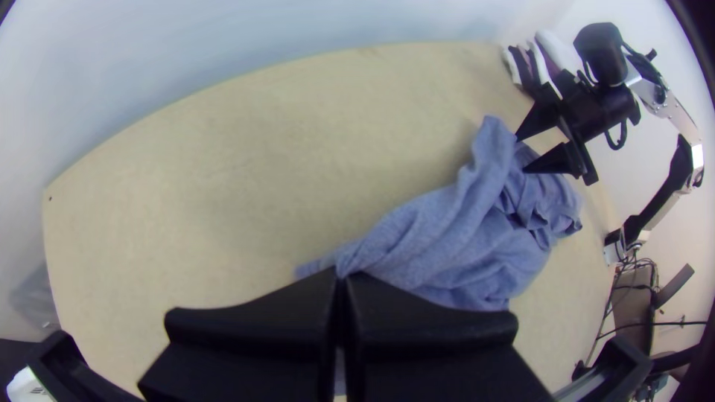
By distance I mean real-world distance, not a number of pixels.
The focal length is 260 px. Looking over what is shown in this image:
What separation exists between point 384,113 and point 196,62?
27.9cm

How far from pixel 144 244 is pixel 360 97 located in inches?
13.01

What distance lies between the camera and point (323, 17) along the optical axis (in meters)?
0.339

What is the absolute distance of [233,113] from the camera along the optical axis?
11.39 inches

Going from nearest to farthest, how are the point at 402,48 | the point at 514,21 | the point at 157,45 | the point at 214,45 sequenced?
the point at 157,45 < the point at 214,45 < the point at 402,48 < the point at 514,21

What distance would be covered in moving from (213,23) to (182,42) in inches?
1.89

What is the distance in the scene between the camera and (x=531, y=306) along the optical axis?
27.1 cm

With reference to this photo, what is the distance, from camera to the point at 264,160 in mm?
273

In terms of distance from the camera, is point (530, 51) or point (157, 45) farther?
point (530, 51)

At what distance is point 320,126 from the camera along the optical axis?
0.306 metres

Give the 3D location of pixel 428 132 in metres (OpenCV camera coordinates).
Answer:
(0.127, -0.104, 0.341)

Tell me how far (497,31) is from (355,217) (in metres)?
0.974

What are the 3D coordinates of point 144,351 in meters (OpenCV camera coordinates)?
(-0.192, 0.144, 0.168)

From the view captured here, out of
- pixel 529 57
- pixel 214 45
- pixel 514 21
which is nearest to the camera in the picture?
pixel 214 45

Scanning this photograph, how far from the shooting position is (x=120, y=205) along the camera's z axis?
0.215m

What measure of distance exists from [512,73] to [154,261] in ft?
2.732

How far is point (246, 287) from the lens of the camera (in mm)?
219

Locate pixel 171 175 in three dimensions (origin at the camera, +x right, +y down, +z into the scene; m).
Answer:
(-0.188, -0.035, 0.243)

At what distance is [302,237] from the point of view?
0.819ft

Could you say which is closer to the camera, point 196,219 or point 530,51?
point 196,219

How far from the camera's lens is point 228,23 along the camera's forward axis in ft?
0.841

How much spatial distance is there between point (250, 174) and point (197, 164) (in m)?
0.065

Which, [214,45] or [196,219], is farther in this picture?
[214,45]
